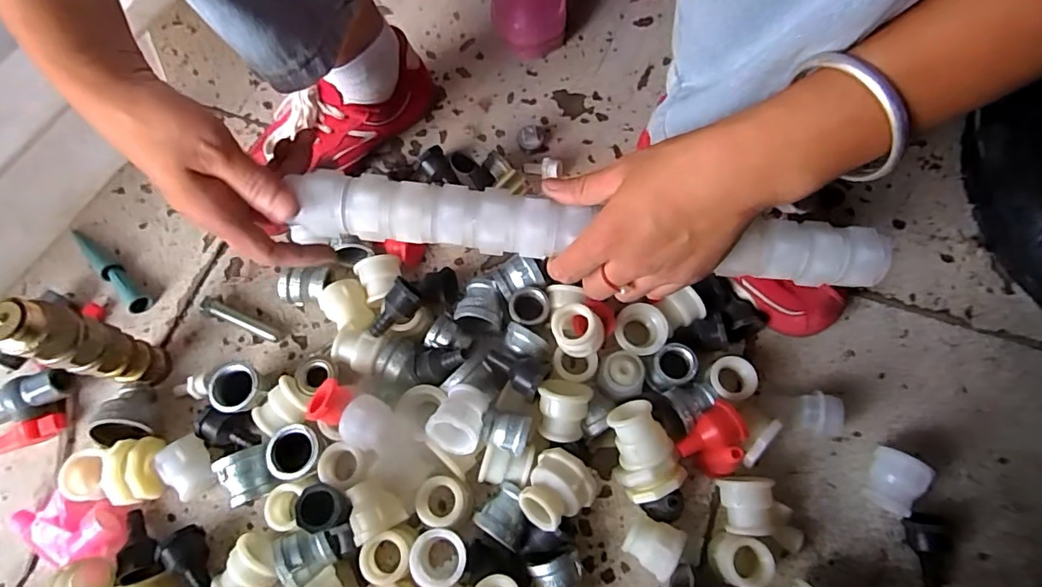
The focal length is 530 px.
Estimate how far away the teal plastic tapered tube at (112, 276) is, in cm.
51.3
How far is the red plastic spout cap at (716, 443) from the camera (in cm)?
41.7
